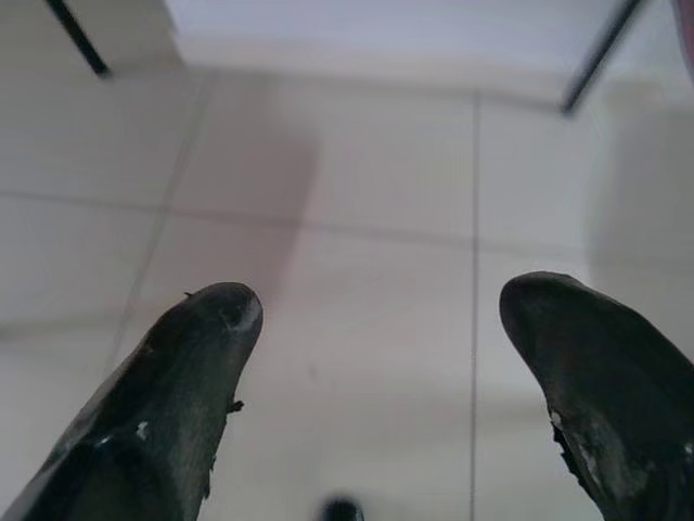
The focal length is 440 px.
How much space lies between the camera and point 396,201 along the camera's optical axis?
2.816ft

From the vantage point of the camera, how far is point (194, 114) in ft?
3.111

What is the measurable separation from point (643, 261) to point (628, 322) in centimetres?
90.0

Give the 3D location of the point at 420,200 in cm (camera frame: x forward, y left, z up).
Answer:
(85.9, -14.2, 10.7)

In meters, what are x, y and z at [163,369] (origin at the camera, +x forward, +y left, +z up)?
(0.065, 0.027, -0.017)

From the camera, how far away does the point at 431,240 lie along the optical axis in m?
0.824

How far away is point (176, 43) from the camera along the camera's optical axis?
1.035 meters

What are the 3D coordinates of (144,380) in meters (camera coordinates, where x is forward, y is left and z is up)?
(0.063, 0.029, -0.018)

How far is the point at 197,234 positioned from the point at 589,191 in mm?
769

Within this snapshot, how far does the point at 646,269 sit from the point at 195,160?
0.895m

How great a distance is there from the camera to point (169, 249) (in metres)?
0.820

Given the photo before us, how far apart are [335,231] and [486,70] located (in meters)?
0.503

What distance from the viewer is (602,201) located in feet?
2.820

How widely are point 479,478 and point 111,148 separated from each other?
0.915 m

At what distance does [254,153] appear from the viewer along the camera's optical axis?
0.903 meters

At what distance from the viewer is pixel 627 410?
2.50 inches

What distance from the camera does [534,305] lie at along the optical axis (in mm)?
90

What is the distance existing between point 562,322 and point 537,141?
94.4 centimetres
